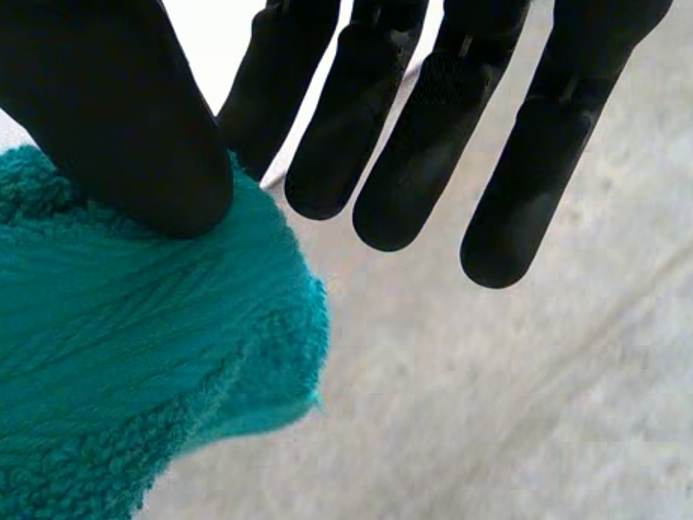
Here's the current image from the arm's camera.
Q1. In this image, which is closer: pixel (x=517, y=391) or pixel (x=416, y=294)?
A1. Pixel (x=517, y=391)

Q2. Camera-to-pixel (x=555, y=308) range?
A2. 78.8 centimeters

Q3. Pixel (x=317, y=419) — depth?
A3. 78.2 centimeters

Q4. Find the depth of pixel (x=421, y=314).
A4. 83.3 centimeters

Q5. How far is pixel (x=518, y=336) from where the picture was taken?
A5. 77.9 centimeters

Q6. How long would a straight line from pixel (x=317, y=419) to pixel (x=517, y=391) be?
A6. 25.7 centimeters

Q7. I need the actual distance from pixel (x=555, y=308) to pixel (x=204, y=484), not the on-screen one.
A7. 51.7 centimeters

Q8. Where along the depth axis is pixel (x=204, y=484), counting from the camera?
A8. 77.4 centimeters

